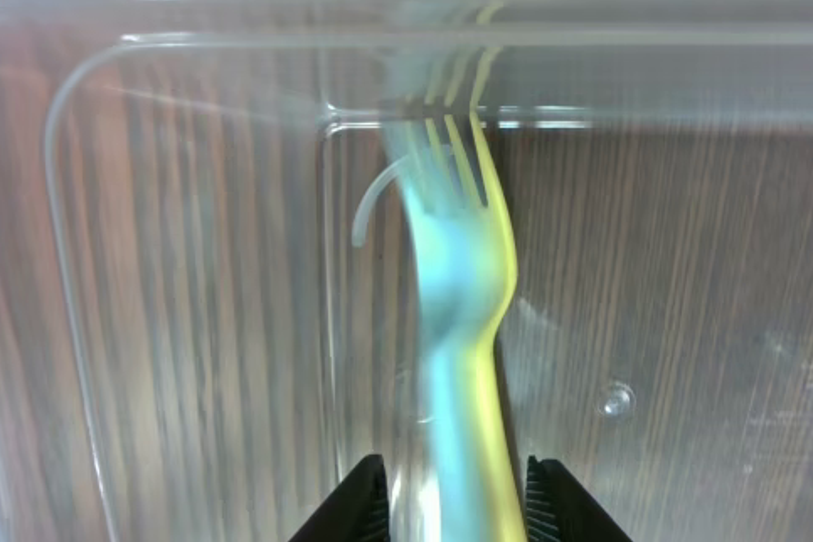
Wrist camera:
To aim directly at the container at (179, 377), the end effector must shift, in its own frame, down.
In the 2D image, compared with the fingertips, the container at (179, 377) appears higher.
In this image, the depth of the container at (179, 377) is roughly 7 inches.
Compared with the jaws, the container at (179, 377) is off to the left.
